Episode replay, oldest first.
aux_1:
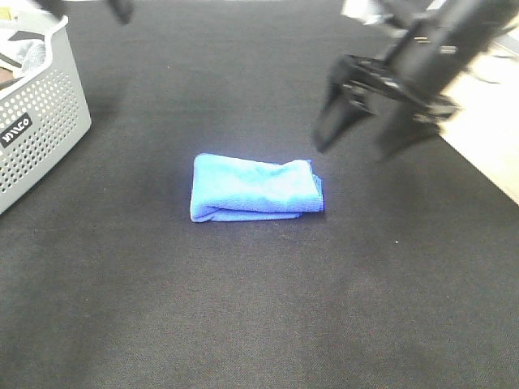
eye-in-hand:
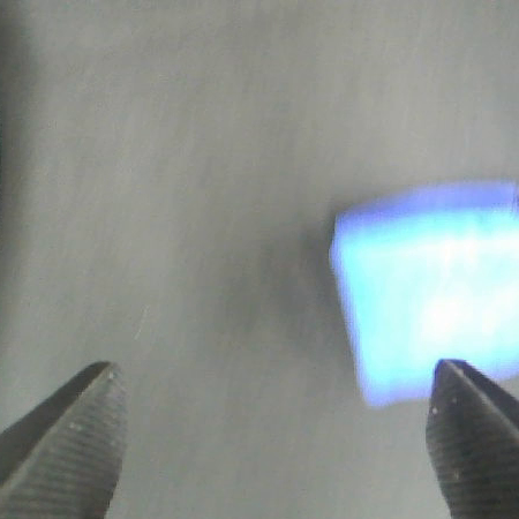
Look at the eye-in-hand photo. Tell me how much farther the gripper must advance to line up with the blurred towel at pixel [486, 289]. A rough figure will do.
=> around 0.25 m
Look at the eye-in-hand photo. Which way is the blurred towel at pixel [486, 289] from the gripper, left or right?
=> right
